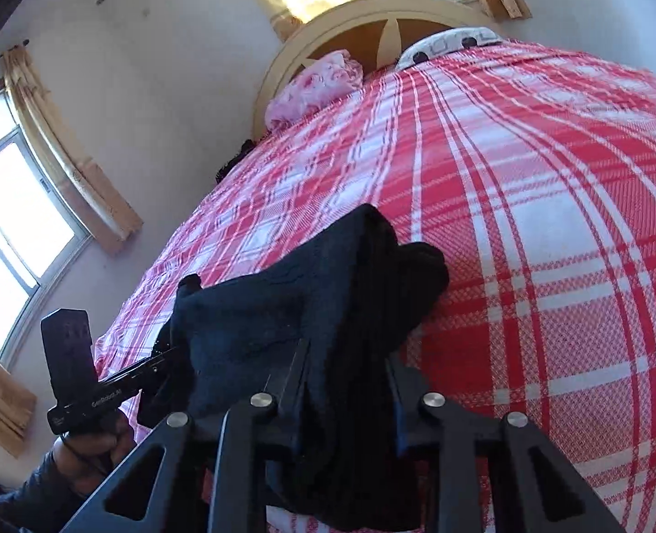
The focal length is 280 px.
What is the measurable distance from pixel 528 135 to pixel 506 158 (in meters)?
0.056

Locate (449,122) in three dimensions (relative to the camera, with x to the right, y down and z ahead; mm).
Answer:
(171, -208, 337)

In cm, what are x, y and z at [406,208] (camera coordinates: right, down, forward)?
(5.7, -4.3, 19.5)

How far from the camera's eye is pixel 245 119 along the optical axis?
1832mm

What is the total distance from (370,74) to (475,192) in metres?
1.618

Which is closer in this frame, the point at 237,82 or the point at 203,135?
the point at 237,82

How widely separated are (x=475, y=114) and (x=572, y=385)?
373 mm

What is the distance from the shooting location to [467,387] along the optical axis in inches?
3.95

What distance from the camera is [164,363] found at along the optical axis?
216mm

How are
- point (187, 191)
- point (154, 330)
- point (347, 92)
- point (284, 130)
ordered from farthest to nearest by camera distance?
point (187, 191), point (284, 130), point (347, 92), point (154, 330)

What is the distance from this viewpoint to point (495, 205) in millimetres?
144

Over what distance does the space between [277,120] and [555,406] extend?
4.900 ft

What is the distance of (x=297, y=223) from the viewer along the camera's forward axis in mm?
345

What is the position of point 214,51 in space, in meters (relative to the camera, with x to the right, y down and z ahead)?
(-0.849, -1.546, 1.466)

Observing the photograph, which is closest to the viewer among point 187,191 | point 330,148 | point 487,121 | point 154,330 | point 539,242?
point 539,242

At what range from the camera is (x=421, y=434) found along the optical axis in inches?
2.36

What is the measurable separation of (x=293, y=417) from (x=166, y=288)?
20.80 inches

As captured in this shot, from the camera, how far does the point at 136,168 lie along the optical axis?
148.2cm

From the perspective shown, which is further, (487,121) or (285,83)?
(285,83)

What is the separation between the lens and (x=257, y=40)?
139.8cm

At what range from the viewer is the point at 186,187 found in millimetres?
1819

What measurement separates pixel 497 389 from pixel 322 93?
4.410 feet

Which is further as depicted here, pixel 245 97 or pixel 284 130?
pixel 245 97
